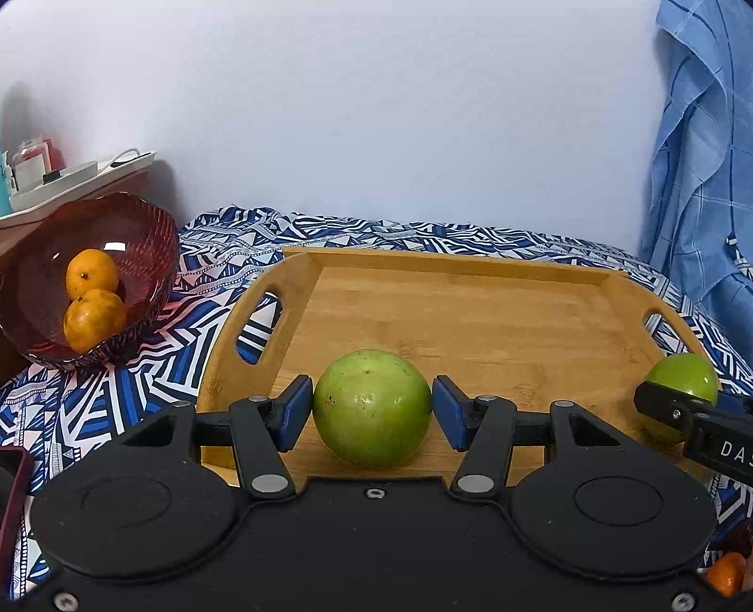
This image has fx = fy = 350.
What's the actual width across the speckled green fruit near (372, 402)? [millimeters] 51 mm
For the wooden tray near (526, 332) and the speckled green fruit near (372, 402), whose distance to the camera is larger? the wooden tray
